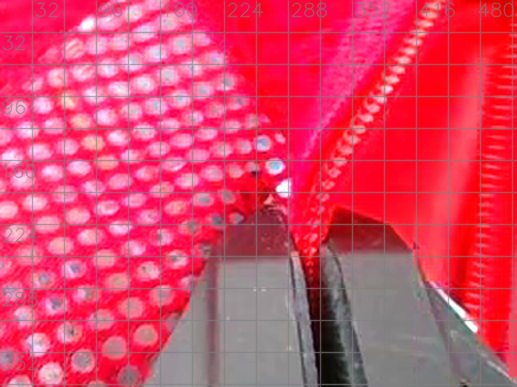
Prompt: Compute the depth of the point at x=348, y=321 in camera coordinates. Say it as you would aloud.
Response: seven centimetres

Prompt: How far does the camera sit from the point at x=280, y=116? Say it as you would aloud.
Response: eleven centimetres

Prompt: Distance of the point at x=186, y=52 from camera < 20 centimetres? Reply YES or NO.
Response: YES

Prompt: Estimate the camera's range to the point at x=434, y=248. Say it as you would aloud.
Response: ten centimetres

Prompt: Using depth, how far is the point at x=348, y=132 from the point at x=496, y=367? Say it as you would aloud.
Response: four centimetres

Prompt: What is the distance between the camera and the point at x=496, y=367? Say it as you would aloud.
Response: seven centimetres

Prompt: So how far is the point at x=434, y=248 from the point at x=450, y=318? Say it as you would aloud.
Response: three centimetres

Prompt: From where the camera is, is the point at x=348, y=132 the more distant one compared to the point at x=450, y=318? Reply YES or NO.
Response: YES

